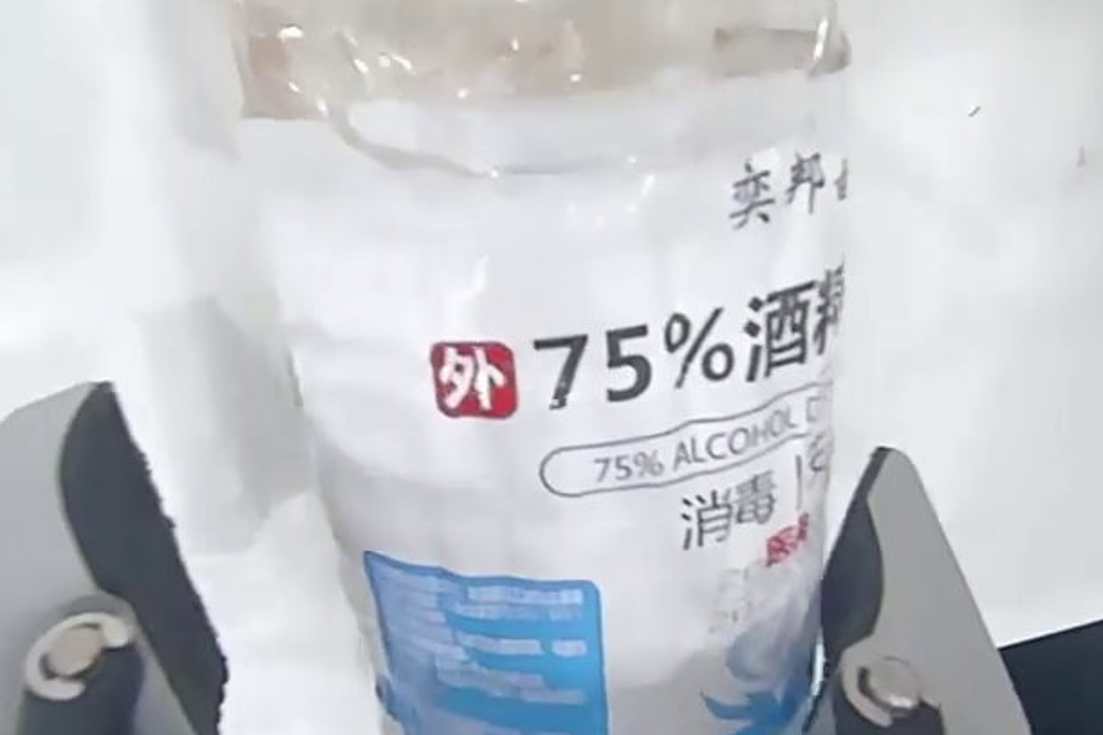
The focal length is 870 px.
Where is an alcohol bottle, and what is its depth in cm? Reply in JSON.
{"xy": [538, 201], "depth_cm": 6.6}
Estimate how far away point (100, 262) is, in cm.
11.9
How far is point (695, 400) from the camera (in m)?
0.077
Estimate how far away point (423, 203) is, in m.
0.067
